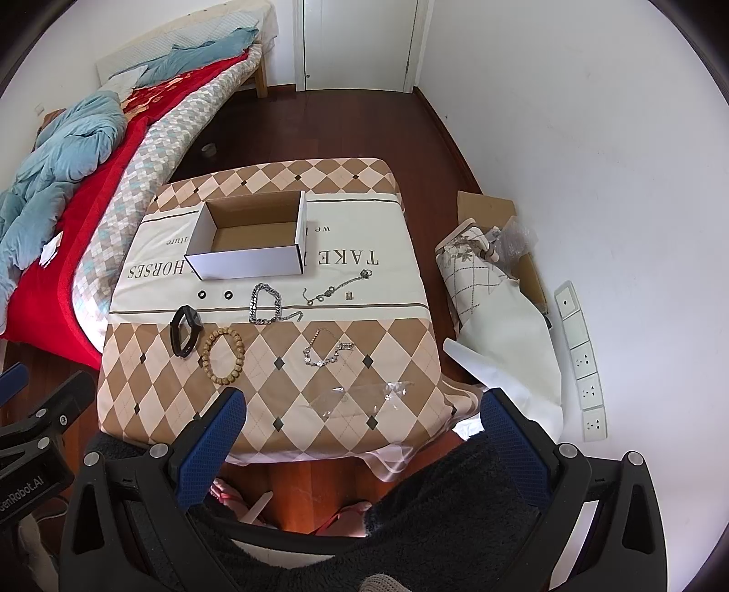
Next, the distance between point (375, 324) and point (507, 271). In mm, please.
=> It comes to 669 mm.
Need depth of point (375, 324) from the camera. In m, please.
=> Estimated at 0.403 m.
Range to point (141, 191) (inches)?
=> It's 20.6 in away.
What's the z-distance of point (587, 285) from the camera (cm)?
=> About 56.8 cm.
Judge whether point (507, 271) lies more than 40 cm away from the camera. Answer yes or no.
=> Yes.
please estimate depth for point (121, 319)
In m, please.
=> About 0.369 m.
